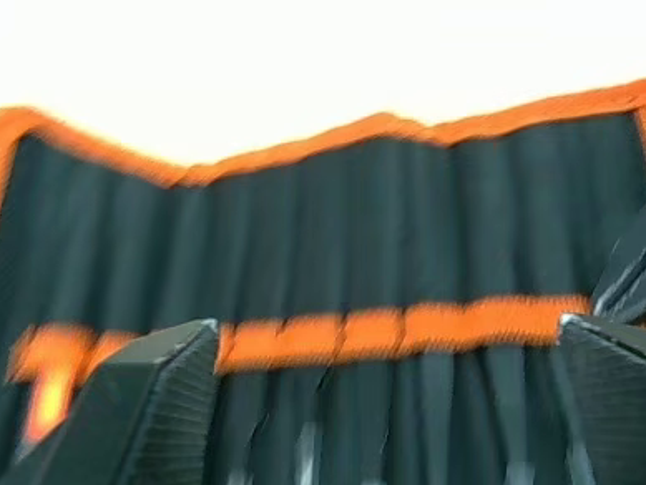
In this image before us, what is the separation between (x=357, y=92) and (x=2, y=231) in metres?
0.114

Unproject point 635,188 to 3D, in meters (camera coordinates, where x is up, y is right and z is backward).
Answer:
(0.014, 0.079, -0.163)

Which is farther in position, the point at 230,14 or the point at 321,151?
the point at 230,14

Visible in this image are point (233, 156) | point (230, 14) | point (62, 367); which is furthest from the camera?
point (230, 14)

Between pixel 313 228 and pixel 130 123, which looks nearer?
pixel 313 228

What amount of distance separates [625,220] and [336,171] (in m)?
0.080

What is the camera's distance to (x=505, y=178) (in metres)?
0.176

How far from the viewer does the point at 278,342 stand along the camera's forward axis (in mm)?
169

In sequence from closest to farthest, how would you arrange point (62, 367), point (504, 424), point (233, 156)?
point (504, 424), point (62, 367), point (233, 156)

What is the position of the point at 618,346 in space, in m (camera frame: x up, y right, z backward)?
(-0.013, 0.036, -0.079)

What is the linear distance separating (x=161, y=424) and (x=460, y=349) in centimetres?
9.9

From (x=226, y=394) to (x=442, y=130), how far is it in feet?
0.317

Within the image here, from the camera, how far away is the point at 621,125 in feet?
0.572

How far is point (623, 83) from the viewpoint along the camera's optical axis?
0.181 m

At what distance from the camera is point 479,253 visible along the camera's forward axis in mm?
166

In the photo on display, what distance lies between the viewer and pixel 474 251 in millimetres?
166

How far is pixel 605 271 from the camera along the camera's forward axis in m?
0.149

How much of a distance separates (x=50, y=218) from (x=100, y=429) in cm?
14.2

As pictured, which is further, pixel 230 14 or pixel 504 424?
pixel 230 14

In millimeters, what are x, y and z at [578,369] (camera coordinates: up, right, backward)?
(-18, 36, -91)

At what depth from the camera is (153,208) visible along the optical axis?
20.6 centimetres

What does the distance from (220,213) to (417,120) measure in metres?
0.066

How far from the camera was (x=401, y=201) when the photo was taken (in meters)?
0.180
